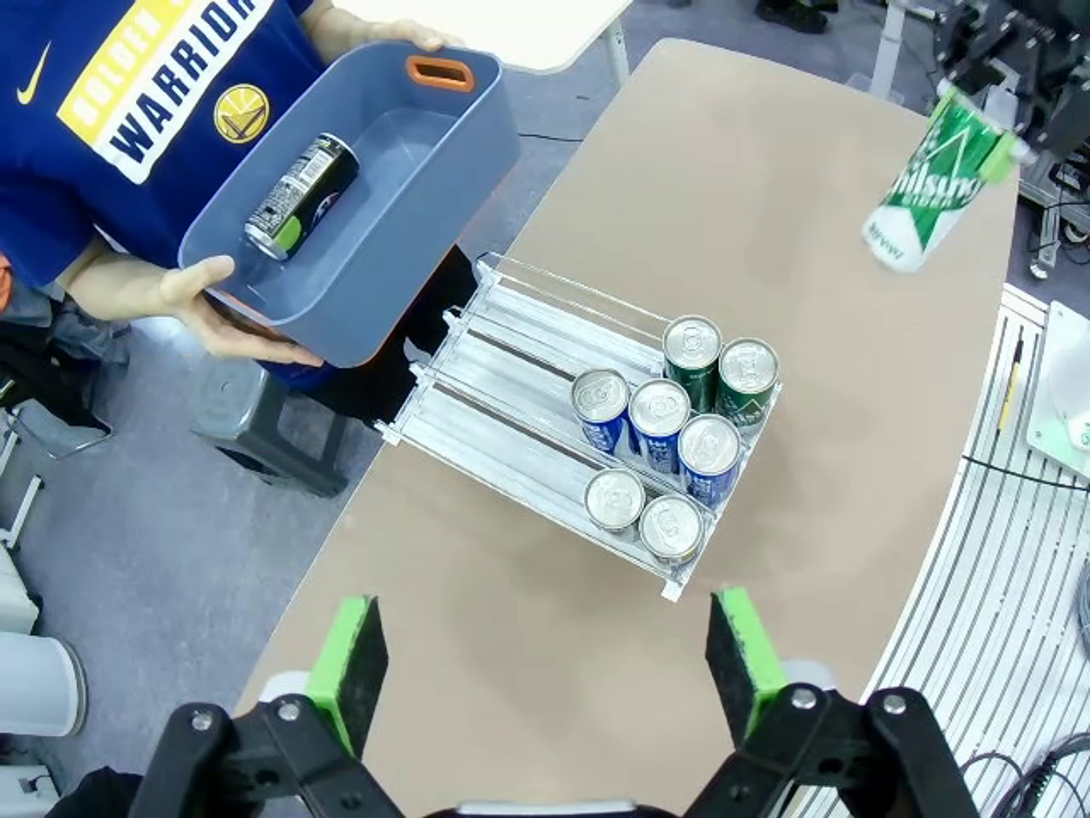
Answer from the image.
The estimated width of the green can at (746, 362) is 5.0 cm.
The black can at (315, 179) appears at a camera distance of 50.5 cm.
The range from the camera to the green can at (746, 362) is 49.9 cm.
